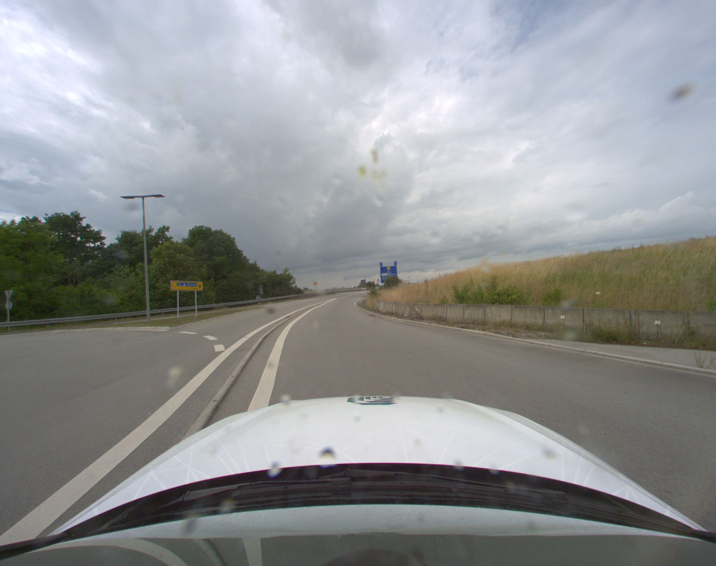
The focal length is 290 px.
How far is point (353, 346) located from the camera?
25.5 feet

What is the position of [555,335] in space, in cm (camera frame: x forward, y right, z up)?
(752, 521, -137)

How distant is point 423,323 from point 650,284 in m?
8.19

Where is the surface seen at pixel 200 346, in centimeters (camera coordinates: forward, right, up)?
(911, -483, -192)

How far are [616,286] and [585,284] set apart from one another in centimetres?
147

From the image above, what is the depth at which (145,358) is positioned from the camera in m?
7.53

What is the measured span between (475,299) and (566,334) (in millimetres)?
4770

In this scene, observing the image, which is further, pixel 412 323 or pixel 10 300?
pixel 10 300

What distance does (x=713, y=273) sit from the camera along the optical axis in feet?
32.4

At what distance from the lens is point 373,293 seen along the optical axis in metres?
33.1

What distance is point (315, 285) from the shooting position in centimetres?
6269

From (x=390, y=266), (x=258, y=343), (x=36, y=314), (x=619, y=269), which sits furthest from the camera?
(x=390, y=266)

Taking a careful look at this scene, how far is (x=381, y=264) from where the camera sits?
204 feet

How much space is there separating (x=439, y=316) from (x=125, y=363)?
10676 mm

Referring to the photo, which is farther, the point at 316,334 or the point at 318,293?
the point at 318,293

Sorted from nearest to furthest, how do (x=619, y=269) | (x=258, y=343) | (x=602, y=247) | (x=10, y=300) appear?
(x=258, y=343)
(x=619, y=269)
(x=602, y=247)
(x=10, y=300)

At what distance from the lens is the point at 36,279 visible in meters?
25.5

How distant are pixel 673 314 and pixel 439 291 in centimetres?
1132

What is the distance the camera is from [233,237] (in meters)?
53.1

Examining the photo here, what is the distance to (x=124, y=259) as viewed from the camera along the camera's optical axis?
1592 inches

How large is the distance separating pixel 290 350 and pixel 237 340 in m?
3.27

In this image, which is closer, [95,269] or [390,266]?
[95,269]

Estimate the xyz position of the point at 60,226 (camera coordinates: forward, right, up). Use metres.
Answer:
(41.47, -40.65, 7.62)
